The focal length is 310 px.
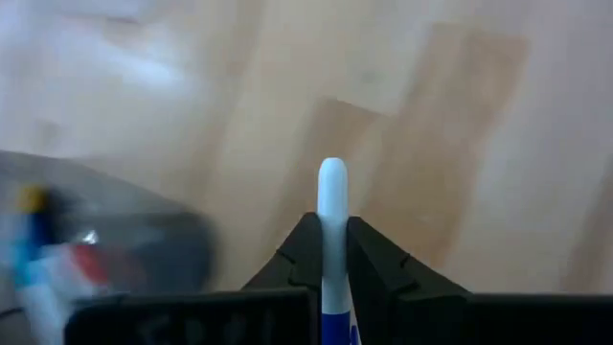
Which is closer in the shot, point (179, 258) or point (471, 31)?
point (471, 31)

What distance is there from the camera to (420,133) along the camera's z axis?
0.148 metres

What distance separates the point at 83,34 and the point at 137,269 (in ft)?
0.569

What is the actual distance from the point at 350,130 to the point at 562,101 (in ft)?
0.300

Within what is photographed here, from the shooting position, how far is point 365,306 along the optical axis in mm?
78

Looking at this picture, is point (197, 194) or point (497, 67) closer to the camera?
point (497, 67)

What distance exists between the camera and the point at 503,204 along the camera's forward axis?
0.447ft

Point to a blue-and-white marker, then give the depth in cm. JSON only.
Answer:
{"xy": [333, 195], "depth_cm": 10.3}

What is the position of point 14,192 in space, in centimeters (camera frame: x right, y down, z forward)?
(-23.6, 1.3, 24.6)

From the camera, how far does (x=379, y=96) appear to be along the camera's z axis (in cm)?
15.5

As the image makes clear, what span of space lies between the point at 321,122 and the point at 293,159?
25 mm

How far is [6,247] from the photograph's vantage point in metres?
0.243

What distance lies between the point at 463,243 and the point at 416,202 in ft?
0.090

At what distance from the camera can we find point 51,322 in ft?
0.704

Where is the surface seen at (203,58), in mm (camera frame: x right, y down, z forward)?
(-65, -72, 189)

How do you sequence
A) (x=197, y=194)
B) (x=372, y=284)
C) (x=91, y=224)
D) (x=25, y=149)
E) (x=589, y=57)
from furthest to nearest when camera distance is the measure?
(x=25, y=149)
(x=91, y=224)
(x=197, y=194)
(x=589, y=57)
(x=372, y=284)

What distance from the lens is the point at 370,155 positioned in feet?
0.511

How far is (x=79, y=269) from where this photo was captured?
0.216 m
